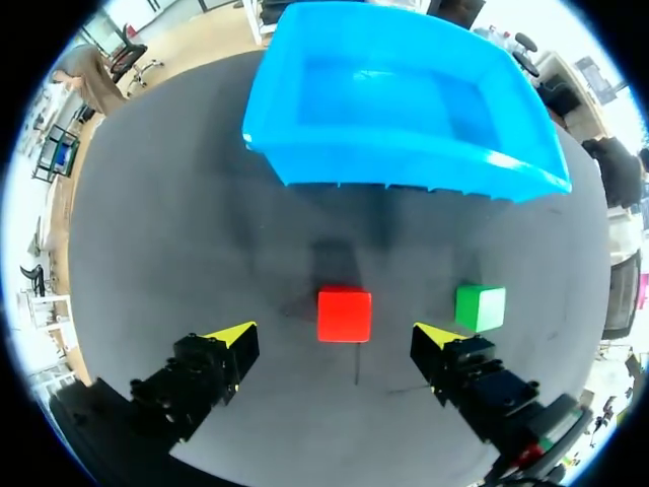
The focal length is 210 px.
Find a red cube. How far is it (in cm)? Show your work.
Pixel: (344, 312)
Edges: (317, 315), (370, 315)
Span in the image = 370 - 317 = 53 px
Actual span ≈ 2.9 cm
Distance = focal length × actual span / span in the image = 210 × 2.9 / 53 = 11.5 cm
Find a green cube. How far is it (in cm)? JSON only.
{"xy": [481, 307], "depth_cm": 11.5}
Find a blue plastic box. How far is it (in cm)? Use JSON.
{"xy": [397, 111], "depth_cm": 14.8}
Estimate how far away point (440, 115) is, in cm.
15.0
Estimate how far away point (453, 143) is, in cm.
7.5
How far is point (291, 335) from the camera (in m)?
0.138
